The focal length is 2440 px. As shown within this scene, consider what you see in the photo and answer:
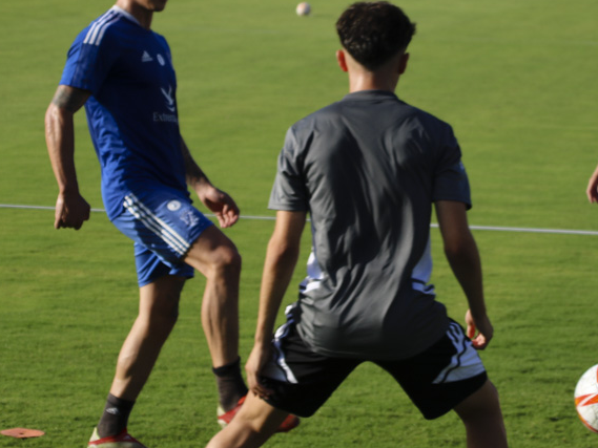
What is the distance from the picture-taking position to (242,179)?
79.5ft

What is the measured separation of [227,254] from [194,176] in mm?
1009

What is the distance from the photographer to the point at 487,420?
8.83 m

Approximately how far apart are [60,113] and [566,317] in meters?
6.25

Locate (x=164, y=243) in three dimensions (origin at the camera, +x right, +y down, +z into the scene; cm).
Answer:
(-62, 9, 1124)

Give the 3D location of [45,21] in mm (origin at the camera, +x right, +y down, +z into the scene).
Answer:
(-5065, -4058, 48876)

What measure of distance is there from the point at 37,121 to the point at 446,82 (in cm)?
918

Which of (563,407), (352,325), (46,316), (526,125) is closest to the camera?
(352,325)

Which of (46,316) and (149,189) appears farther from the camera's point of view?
(46,316)

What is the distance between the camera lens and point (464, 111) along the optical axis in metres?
33.1

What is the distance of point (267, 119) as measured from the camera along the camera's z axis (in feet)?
101

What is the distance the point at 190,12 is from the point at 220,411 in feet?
137

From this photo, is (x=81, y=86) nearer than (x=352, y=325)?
No

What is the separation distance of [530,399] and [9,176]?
11.9 m

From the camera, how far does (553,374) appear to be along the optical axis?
558 inches

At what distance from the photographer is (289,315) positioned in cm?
871

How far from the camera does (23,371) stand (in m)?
13.9

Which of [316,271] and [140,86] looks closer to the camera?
[316,271]

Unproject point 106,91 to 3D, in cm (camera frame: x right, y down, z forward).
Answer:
(-90, -62, 1142)

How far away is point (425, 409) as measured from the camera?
8.72 metres

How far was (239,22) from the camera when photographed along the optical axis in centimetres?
5053

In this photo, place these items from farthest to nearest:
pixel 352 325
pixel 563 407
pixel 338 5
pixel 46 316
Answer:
1. pixel 338 5
2. pixel 46 316
3. pixel 563 407
4. pixel 352 325

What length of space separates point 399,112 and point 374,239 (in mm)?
451
